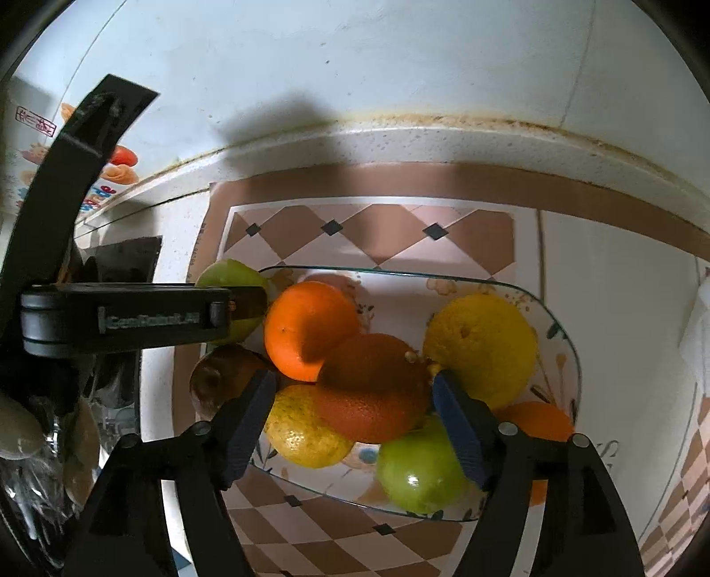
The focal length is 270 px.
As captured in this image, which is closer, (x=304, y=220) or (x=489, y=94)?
(x=489, y=94)

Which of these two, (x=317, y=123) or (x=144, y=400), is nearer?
(x=317, y=123)

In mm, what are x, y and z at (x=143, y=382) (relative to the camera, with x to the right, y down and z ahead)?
(-276, 106, 271)

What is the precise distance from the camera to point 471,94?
128 millimetres

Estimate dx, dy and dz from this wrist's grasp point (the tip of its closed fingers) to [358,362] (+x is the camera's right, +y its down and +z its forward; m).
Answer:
(0.001, -0.011, -0.014)

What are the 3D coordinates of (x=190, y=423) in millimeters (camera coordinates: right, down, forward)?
(-174, 130, 234)

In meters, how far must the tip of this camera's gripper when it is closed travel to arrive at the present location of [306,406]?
0.034

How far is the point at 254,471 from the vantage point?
0.204 meters

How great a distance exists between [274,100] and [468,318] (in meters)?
0.197

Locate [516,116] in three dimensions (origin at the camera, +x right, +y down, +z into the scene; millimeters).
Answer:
(114, -129, 133)

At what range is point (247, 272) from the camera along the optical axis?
16.5 centimetres

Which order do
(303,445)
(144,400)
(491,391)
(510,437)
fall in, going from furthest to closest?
(144,400) > (303,445) > (491,391) > (510,437)

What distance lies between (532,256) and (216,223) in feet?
0.972

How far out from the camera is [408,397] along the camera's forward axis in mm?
111

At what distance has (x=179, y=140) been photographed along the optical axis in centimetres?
19.9

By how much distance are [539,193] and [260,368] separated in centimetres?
24.3

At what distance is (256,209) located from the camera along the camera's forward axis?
0.806ft

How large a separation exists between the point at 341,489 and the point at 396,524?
62 millimetres

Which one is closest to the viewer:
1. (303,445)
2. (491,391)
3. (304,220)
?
(491,391)

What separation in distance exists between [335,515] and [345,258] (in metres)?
0.213

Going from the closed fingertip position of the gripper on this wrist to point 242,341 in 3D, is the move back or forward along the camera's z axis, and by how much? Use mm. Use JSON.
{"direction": "forward", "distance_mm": 46}

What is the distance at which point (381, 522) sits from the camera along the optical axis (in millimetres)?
164

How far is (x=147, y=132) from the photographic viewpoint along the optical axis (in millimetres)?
176

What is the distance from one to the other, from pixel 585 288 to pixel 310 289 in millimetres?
196

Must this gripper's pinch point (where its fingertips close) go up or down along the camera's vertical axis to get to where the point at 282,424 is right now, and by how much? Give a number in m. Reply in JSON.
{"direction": "down", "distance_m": 0.031}

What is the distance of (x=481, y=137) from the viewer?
0.506 feet

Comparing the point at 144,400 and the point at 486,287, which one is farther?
the point at 144,400
